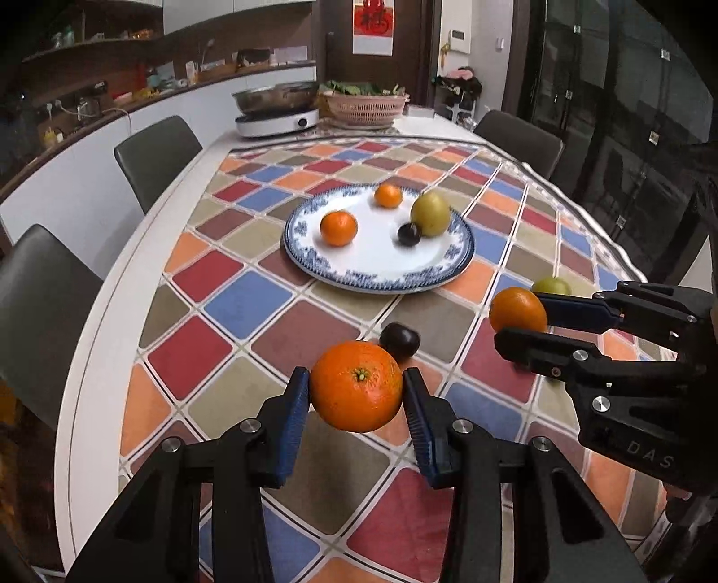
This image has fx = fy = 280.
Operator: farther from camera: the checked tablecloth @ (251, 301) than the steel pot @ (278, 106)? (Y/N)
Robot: N
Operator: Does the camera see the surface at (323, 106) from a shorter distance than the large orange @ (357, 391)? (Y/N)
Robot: N
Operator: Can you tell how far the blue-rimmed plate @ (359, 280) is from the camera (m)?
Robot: 0.245 metres
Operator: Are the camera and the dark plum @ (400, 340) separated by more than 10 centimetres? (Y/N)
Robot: Y
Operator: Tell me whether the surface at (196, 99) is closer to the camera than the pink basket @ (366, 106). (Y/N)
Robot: N
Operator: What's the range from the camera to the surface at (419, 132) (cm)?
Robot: 68.0 centimetres
